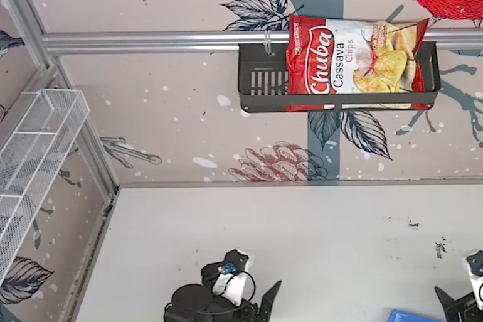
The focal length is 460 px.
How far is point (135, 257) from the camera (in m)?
1.090
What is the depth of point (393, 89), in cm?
89.6
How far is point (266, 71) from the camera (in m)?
0.961
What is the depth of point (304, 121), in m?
1.133
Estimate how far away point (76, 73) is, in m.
1.021
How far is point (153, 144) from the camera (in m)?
1.181
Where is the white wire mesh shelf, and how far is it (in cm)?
(0, 211), 76.3 cm
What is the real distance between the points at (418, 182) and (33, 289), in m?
0.970
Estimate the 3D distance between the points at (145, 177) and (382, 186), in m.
0.657
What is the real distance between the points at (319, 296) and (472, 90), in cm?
59.8
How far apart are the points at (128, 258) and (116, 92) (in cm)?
39.3
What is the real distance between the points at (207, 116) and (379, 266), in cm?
55.4
